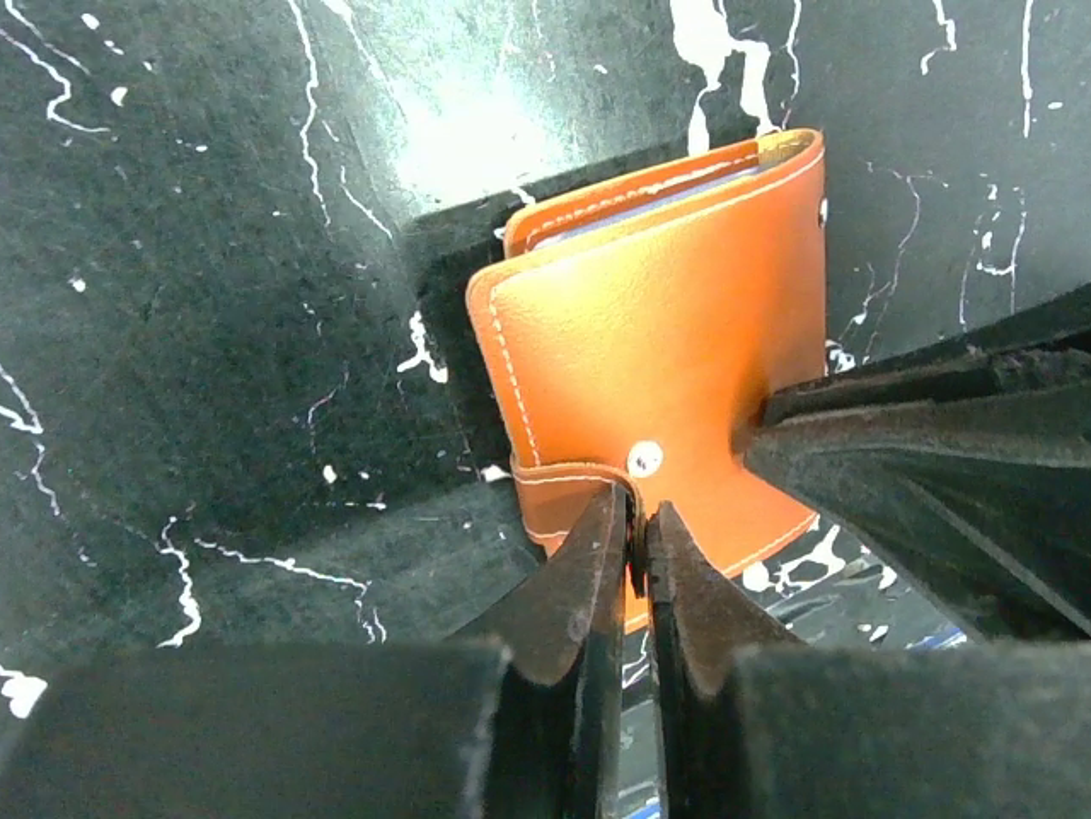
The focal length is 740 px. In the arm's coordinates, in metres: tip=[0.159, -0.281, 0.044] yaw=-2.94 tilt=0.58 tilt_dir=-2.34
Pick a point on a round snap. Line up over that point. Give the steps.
Round snap: at (645, 458)
Where the gripper would land: (611, 476)
Error right in the image ≈ 0.008 m
Error up in the image ≈ 0.001 m
Image right, in the arm's axes = (cos(yaw), sin(yaw)) = (cos(-2.94), sin(-2.94)) = (-0.980, -0.200)
Image up, in the arm's axes = (-sin(yaw), cos(yaw)) = (0.200, -0.980)
Move = error right * image right + error up * image up = 0.008 * (-0.980, -0.200) + 0.001 * (0.200, -0.980) = (-0.008, -0.003) m
New position = tip + move = (0.159, -0.281) + (-0.008, -0.003) = (0.151, -0.284) m
Length of the move = sqrt((-0.008)^2 + (-0.003)^2) = 0.009 m
Lined up already (within 0.02 m)? 0.009 < 0.02, so yes
